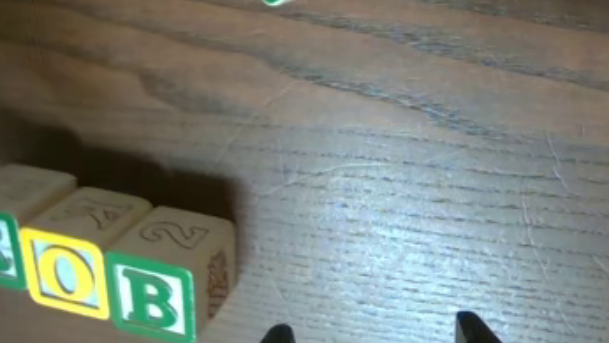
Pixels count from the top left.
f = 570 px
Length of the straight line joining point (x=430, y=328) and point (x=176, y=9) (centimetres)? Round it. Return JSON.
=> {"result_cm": 13}
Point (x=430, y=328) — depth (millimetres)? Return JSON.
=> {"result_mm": 190}
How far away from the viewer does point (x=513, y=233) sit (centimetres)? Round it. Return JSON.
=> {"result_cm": 17}
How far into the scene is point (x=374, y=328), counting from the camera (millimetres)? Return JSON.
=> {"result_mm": 198}
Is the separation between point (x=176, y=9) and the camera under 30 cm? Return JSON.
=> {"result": true}
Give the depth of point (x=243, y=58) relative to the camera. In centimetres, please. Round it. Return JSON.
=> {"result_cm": 17}
